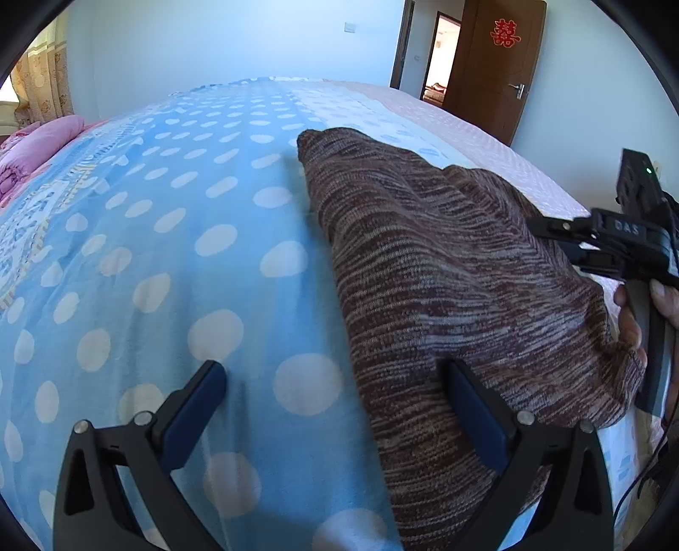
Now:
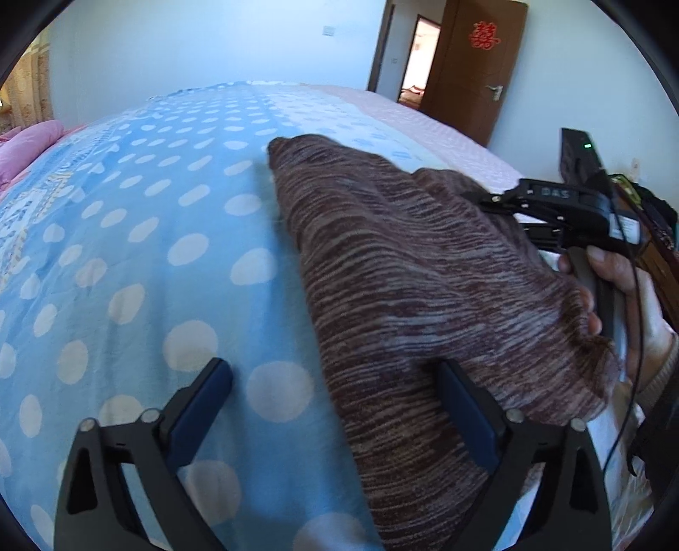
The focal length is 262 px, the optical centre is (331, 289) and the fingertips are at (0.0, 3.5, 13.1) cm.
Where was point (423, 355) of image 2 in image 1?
[448, 355]
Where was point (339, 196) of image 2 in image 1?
[372, 190]
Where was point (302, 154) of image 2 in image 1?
[334, 147]
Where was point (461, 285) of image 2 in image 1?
[491, 286]
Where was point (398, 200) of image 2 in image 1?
[429, 196]
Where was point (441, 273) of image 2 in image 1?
[471, 272]
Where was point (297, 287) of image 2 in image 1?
[328, 280]
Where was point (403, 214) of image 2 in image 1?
[434, 210]
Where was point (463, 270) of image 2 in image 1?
[493, 269]
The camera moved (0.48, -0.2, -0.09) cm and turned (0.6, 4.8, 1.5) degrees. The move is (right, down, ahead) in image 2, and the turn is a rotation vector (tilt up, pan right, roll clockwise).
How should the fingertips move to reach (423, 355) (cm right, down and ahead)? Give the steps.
Same point in image 1: (448, 355)
Lens distortion: small
Without the rotation = (448, 355) rotated by (-0.6, -4.8, -1.5) degrees = (424, 353)
Shift in y = 353 - 355 = -2 px, too small to triangulate
Depth ≈ 10.3 cm
Right of the camera ≈ 3.9 cm
Down from the camera ≈ 2.8 cm
Offset = (right, down, depth) - fingertips = (3.9, 2.8, 10.3) - (0.0, 3.5, 13.1) = (3.9, -0.7, -2.8) cm
If I closed now, would that point be between the fingertips? maybe
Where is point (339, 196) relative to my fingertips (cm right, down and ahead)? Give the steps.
Same point in image 1: (372, 190)
Lens distortion: small
Without the rotation = (372, 190) rotated by (-0.6, -4.8, -1.5) degrees = (347, 193)
Shift in x = 347 - 339 = 8 px, too small to triangulate
Depth ≈ 14.0 cm
Right of the camera ≈ 0.4 cm
Down from the camera ≈ -5.3 cm
Offset = (right, down, depth) - fingertips = (0.4, -5.3, 14.0) - (0.0, 3.5, 13.1) = (0.4, -8.8, 0.9) cm
If I closed now, would that point be between the fingertips? no
